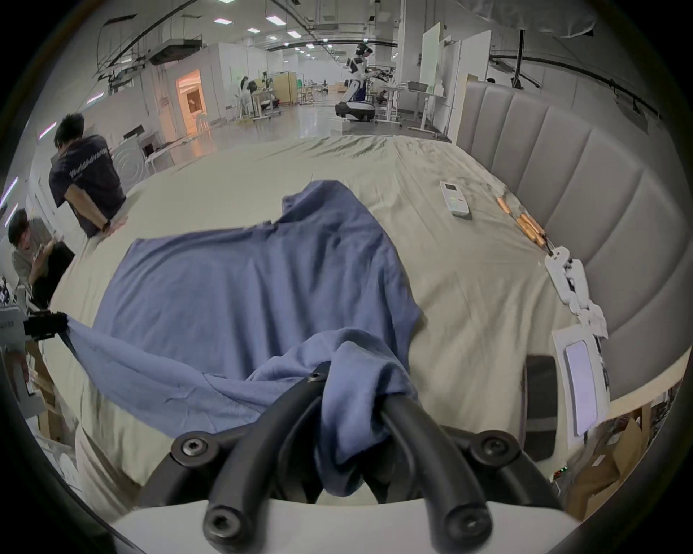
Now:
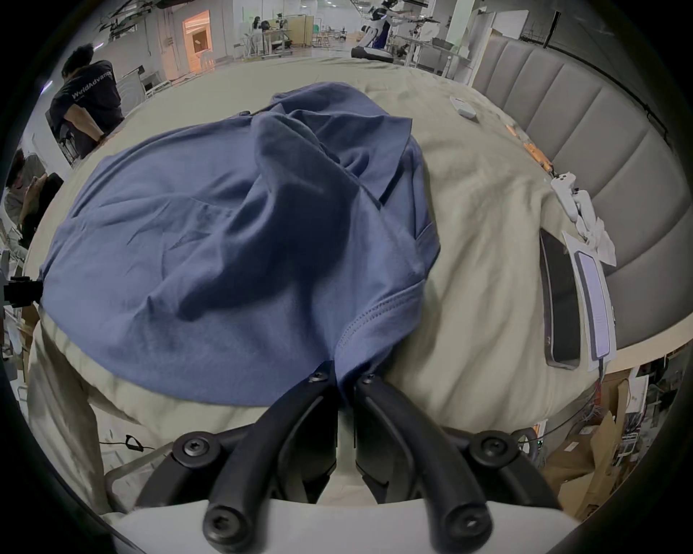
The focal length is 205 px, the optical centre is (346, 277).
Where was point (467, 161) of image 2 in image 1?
[462, 305]
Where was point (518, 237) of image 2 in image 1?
[501, 381]
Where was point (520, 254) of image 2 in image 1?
[499, 399]
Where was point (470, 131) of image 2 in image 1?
[463, 240]
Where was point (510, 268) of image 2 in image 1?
[487, 417]
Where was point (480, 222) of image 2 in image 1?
[466, 385]
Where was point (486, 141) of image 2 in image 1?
[481, 251]
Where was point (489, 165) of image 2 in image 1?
[483, 294]
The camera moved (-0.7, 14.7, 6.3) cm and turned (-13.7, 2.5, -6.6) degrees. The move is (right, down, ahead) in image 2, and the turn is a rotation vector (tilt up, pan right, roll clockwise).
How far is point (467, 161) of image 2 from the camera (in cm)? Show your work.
Match in image 1: (462, 305)
Lens distortion: too large to triangulate
Depth by eye ≈ 21.2 cm
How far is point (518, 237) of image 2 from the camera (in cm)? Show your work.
Match in image 1: (501, 381)
Lens distortion: too large to triangulate
Depth by eye ≈ 16.5 cm
